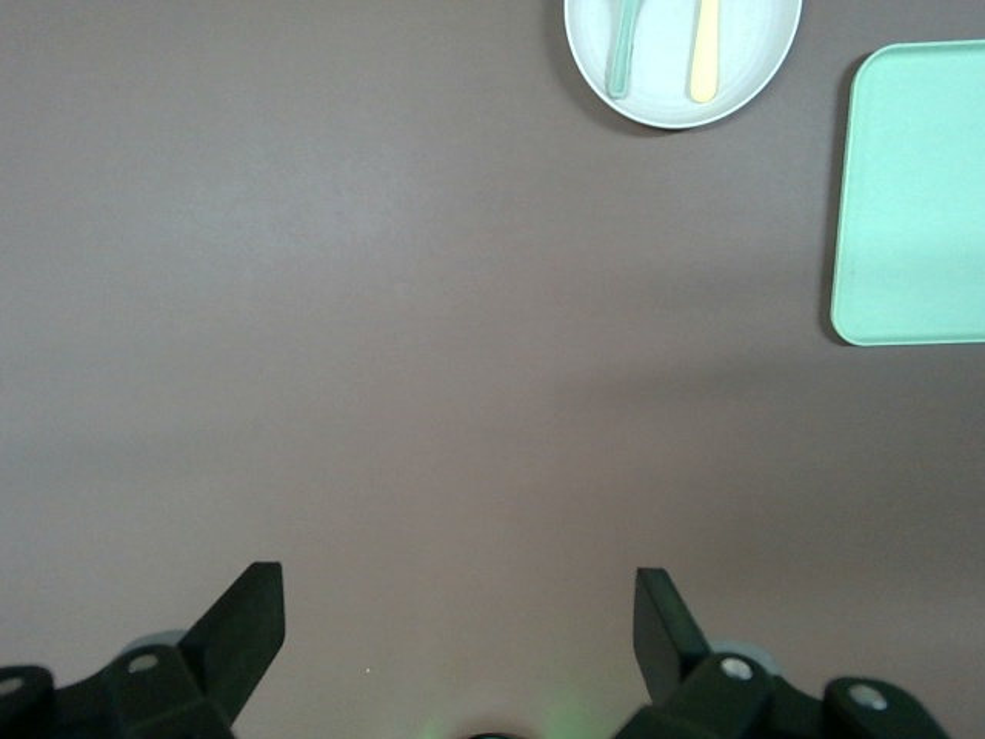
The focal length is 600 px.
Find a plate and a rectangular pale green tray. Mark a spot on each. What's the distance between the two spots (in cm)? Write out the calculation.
Plate: pixel (757, 30), depth ≈ 51.9 cm
Rectangular pale green tray: pixel (911, 224), depth ≈ 54.8 cm
Difference in the image plane ≈ 22.5 cm
Depth difference = 54.8 - 51.9 = 2.9 cm
Total distance = sqrt(difference in the image plane^2 + depth difference^2) = sqrt(22.5^2 + 2.9^2) = 22.7 cm
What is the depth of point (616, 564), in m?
0.64
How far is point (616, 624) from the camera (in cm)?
65.3
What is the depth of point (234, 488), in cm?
62.7
